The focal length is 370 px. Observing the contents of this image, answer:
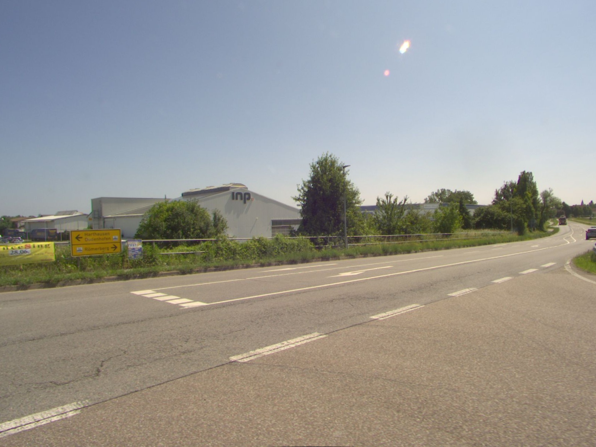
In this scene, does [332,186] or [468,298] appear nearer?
[468,298]

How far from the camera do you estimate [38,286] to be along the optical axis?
37.5ft

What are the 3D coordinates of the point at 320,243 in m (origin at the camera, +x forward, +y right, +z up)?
(25.12, 1.61, -1.28)

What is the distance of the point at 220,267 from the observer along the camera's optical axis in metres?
15.8

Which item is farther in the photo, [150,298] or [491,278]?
[491,278]

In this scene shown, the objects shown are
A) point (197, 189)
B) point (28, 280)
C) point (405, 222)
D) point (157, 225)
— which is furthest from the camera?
point (197, 189)

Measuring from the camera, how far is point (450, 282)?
10.7 meters

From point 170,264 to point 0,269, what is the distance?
6000 millimetres

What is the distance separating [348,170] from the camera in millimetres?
27179

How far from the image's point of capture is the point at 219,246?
18.9 meters

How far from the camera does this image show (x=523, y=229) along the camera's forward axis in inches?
2882

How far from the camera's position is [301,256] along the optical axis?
1916 centimetres

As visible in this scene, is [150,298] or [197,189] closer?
[150,298]

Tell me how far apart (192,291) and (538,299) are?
8.34 meters

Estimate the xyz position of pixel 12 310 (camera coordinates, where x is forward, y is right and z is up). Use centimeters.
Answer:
(759, -577, -169)

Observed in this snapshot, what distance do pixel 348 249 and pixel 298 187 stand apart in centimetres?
610

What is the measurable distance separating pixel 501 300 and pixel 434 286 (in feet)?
7.32

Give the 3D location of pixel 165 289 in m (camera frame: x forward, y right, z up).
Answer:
(10.21, -3.65, -1.75)

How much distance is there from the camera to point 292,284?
10680 mm

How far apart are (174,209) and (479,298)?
25514mm

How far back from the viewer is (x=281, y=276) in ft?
42.2

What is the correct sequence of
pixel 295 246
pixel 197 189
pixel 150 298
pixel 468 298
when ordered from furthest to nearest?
pixel 197 189, pixel 295 246, pixel 150 298, pixel 468 298

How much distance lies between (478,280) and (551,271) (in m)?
4.41
